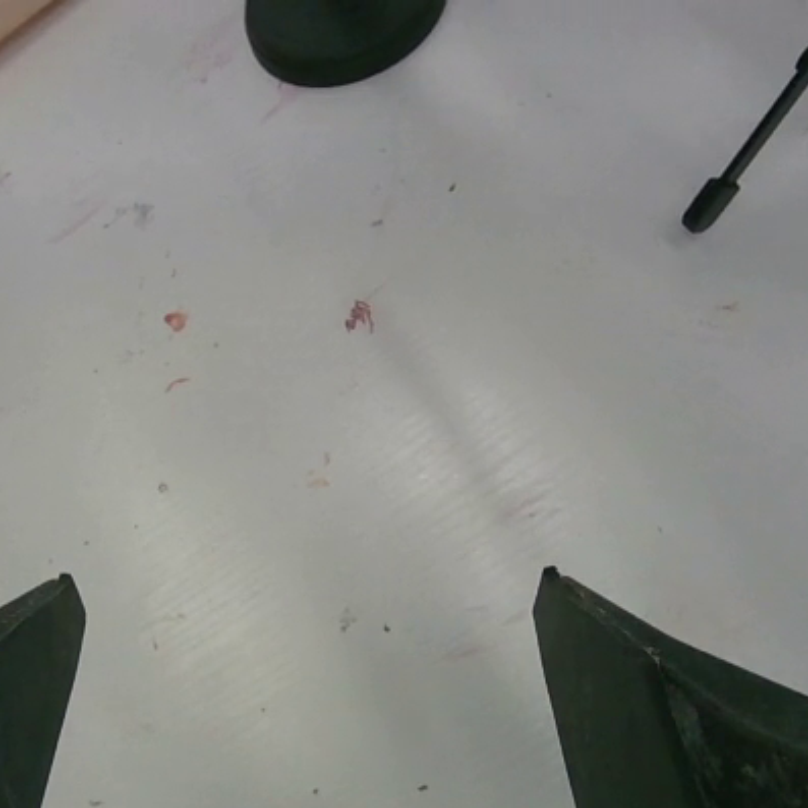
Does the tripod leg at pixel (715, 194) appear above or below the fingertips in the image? The tripod leg at pixel (715, 194) appears above the fingertips in the image.
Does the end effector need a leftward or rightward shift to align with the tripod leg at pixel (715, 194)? Looks like right.
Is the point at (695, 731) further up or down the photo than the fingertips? The point at (695, 731) is further down in the photo.
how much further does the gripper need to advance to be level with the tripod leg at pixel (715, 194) Roughly 0.212 m ahead of the tips.
